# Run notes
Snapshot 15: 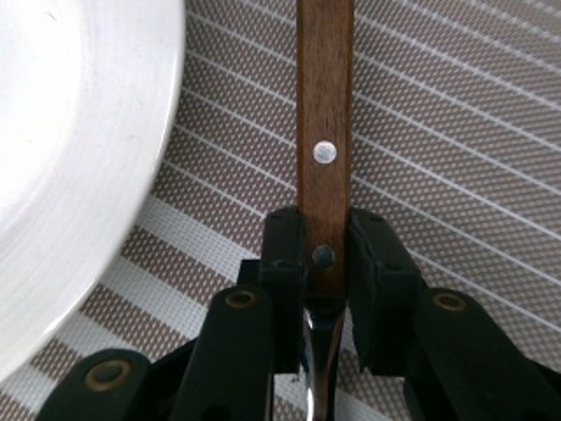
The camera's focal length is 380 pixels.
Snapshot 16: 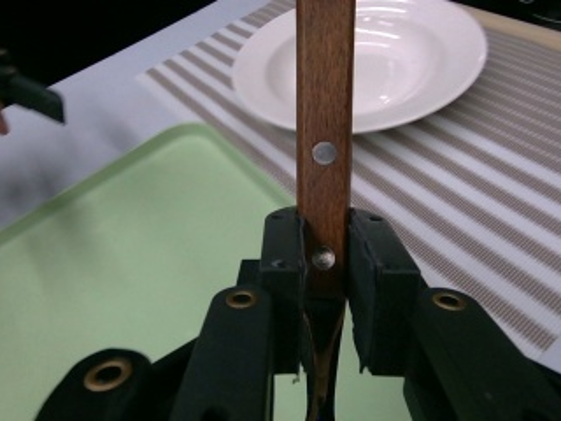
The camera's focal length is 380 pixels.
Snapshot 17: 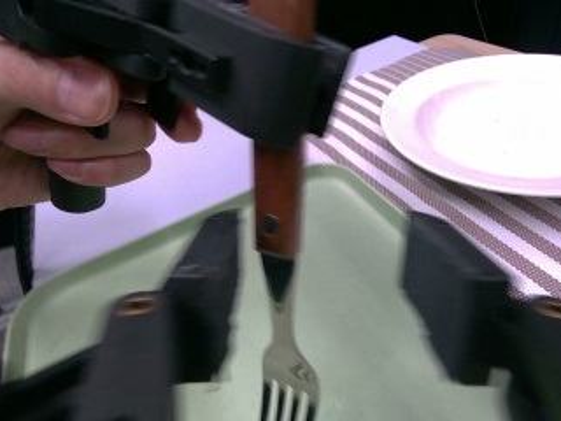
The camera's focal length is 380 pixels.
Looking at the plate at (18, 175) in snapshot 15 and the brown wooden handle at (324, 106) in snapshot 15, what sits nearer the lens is the brown wooden handle.
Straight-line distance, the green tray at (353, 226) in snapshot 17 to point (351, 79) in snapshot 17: 25.5 centimeters.
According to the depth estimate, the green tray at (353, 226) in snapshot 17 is 27.8 centimeters from the camera.
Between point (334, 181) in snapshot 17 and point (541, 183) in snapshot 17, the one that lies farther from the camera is point (334, 181) in snapshot 17.
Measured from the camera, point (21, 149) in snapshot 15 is 13.1 centimeters away.
